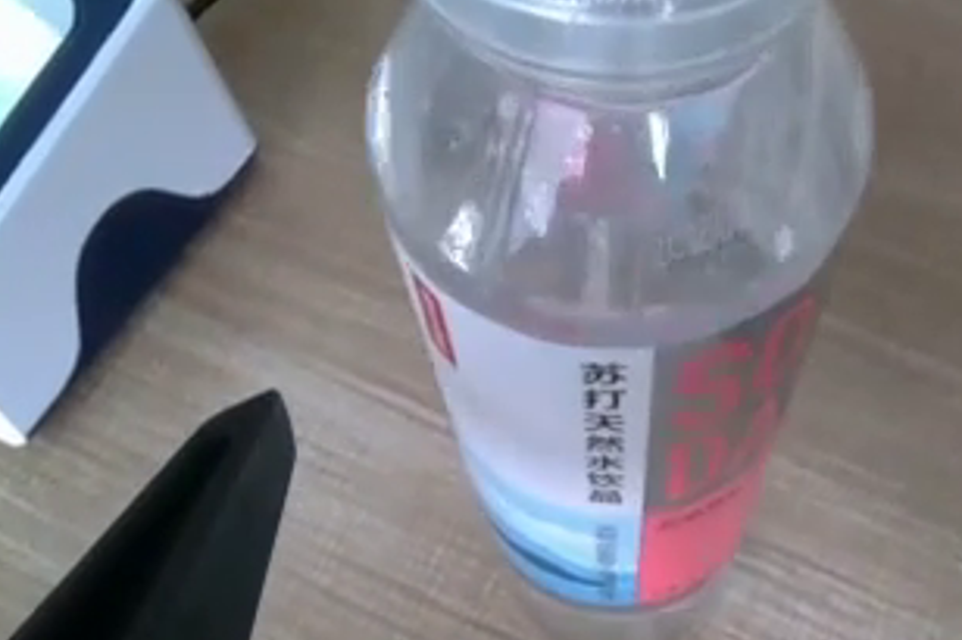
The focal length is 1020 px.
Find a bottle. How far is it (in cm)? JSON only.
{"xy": [619, 101], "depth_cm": 8.2}
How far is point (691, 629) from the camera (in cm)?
24.1
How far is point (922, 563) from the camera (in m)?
0.25
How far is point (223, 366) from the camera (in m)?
0.27
